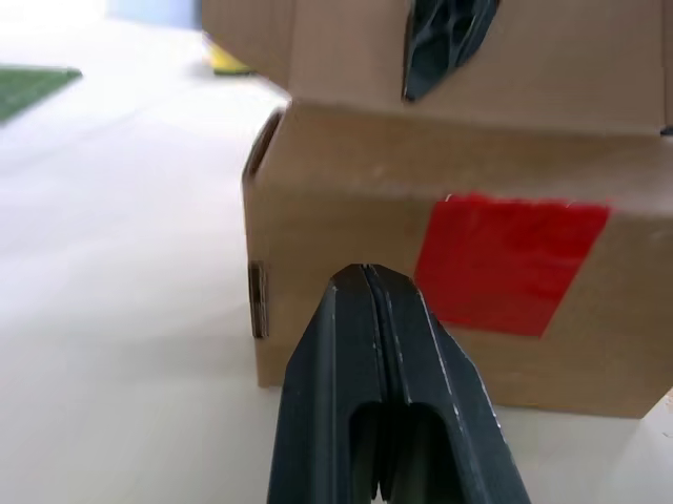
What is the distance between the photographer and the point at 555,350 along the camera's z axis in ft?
0.382

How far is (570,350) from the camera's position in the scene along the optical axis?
116 mm

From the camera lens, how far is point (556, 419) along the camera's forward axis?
0.135 metres

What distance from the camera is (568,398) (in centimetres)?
13.1

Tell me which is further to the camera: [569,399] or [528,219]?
[569,399]

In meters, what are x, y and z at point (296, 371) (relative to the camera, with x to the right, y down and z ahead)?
(-0.006, 0.018, 0.063)

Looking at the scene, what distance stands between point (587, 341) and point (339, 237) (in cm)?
7.5

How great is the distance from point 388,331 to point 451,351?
0.010m

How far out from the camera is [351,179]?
0.317 feet

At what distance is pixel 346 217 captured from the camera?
98 millimetres

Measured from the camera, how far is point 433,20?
0.118 m

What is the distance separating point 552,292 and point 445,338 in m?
0.054

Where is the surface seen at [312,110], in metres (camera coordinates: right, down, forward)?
(-0.007, -0.045, 0.128)

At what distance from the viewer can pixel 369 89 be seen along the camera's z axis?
128 mm

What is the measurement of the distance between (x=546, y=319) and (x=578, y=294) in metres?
0.011

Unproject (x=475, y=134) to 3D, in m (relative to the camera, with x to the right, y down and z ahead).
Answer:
(0.040, -0.034, 0.117)

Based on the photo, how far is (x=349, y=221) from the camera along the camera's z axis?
0.324ft

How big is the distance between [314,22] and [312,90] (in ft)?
0.073

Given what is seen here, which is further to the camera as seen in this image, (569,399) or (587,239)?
(569,399)

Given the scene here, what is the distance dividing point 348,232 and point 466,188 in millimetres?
29
